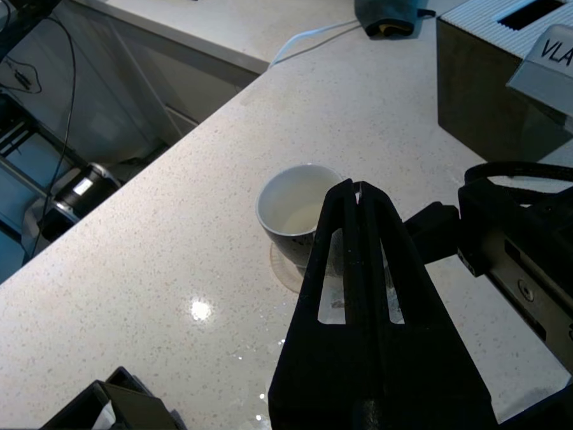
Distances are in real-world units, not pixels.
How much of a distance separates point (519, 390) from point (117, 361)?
40.3 centimetres

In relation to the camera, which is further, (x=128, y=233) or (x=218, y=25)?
(x=218, y=25)

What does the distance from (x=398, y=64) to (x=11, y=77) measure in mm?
1182

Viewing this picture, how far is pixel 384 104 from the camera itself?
0.596 meters

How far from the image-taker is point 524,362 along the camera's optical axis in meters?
0.345

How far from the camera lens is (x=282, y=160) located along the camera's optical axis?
23.05 inches

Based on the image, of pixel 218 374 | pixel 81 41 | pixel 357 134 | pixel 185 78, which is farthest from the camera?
pixel 81 41

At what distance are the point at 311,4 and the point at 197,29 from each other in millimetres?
245

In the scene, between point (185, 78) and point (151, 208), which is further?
point (185, 78)

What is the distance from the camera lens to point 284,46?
741 mm

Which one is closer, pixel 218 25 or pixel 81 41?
pixel 218 25

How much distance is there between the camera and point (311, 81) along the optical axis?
0.676m

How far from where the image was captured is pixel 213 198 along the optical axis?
0.577 m

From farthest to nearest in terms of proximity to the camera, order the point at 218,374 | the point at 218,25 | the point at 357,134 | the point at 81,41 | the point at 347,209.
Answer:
the point at 81,41 > the point at 218,25 > the point at 357,134 > the point at 218,374 > the point at 347,209

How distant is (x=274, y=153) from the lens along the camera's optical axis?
598 mm

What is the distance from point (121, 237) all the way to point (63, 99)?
1075 millimetres

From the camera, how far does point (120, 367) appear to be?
0.439 meters

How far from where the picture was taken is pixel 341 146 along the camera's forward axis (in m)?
0.571

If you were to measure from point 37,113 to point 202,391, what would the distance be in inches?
50.68

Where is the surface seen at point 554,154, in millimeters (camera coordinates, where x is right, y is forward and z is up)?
(316, 461, 71)

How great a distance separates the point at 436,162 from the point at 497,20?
0.170 meters

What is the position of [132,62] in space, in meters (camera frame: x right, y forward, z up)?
(-0.467, 1.308, 0.465)

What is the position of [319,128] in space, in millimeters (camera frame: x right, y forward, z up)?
(50, 604, 126)
